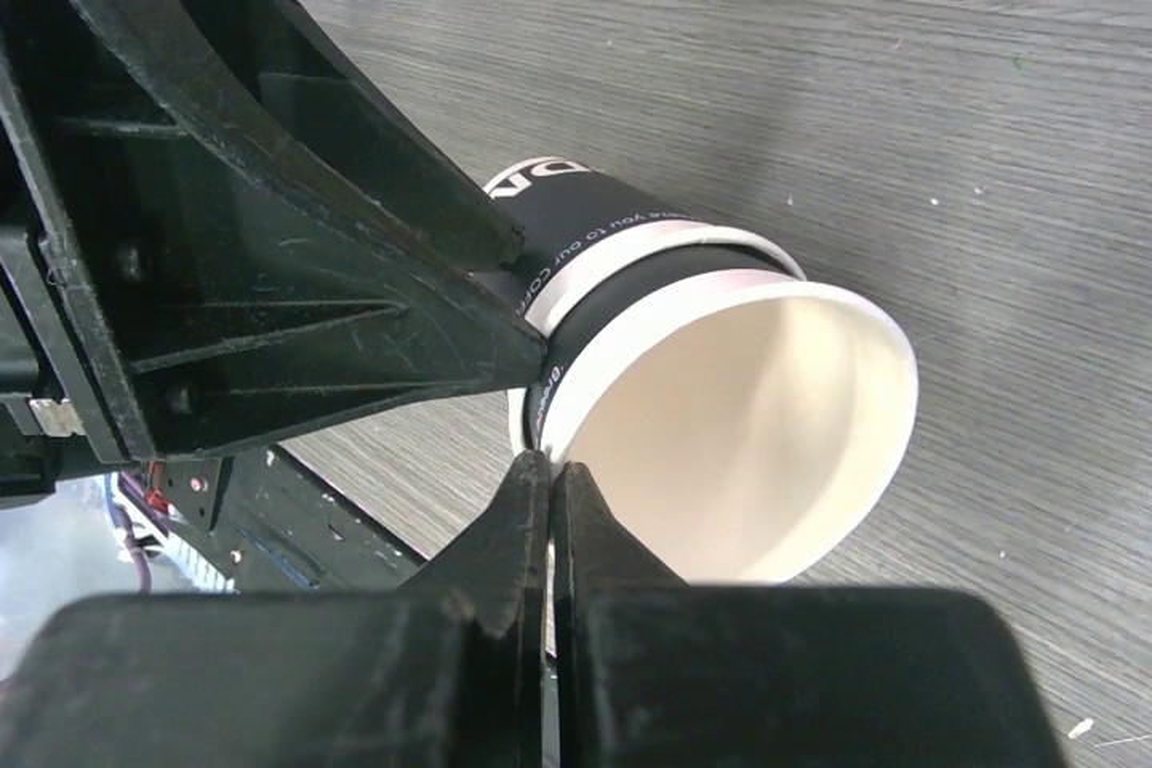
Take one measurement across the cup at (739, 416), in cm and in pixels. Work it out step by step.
Real span ≈ 11.0 cm
Opposite edges: (502, 272), (876, 500)
Apparent span = sqrt((876 - 502)^2 + (500 - 272)^2) = 438 px
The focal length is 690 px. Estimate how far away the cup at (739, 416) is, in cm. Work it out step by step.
Distance = focal length * real span / apparent span = 690 * 11.0 / 438 = 17.3 cm
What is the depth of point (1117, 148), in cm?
18.9
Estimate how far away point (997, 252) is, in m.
0.206
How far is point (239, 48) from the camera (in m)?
0.144
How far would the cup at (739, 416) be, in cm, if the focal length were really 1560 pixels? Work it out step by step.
Distance = focal length * real span / apparent span = 1560 * 11.0 / 438 = 39.2 cm
